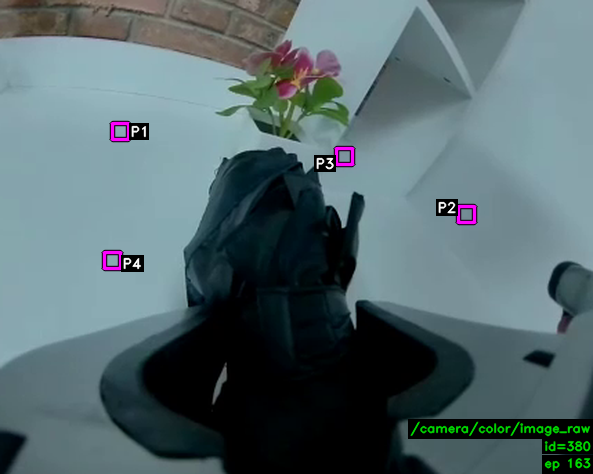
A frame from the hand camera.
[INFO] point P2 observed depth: 0.46 m
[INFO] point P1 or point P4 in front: point P4
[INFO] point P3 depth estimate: 0.42 m
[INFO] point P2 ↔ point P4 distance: 0.66 m
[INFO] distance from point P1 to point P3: 0.40 m
